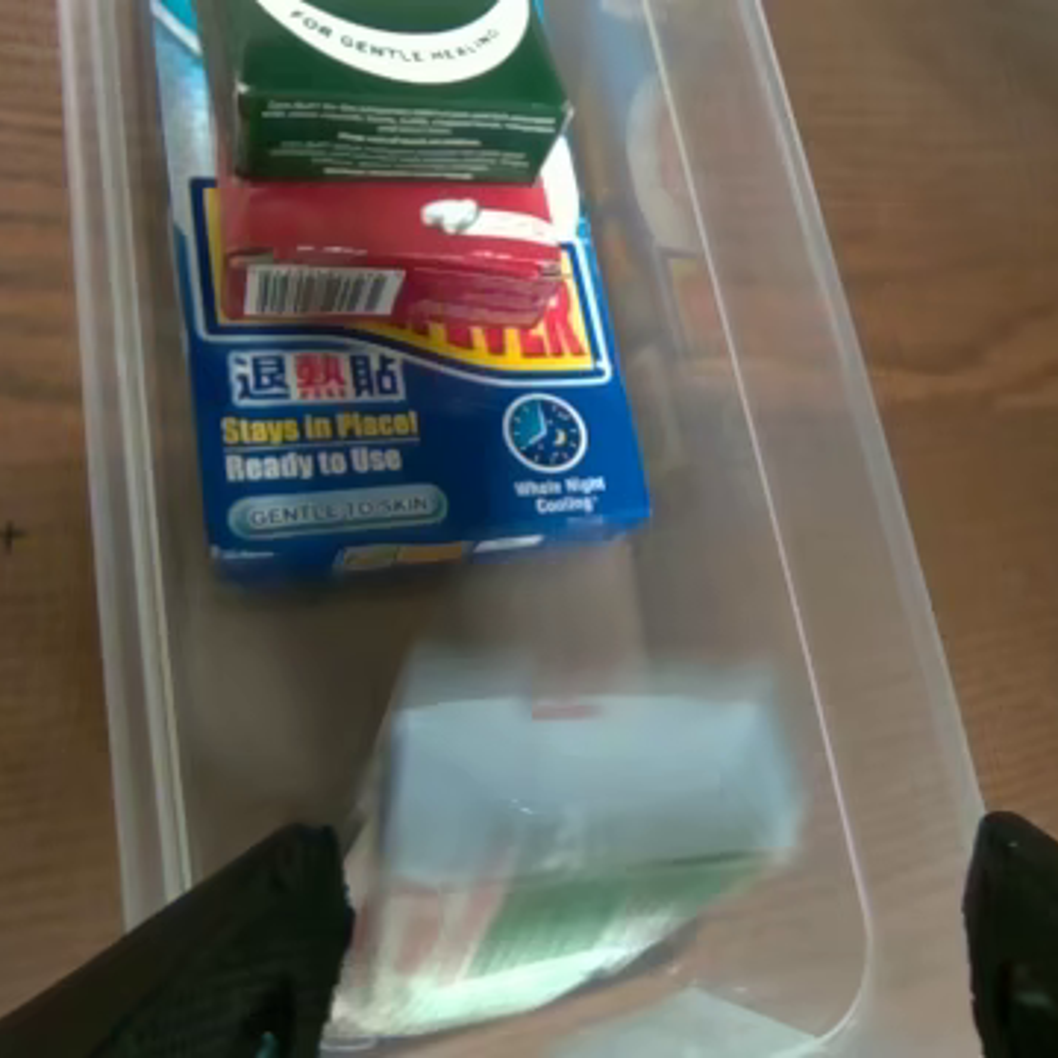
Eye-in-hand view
Pushing the red box at (348, 251) from its left side in the image, would it travel toward the edge or the middle of the photo? Answer: the middle
Measured horizontally, which side edge of the photo is a shorter distance from the red box at (348, 251): left or right? Answer: left
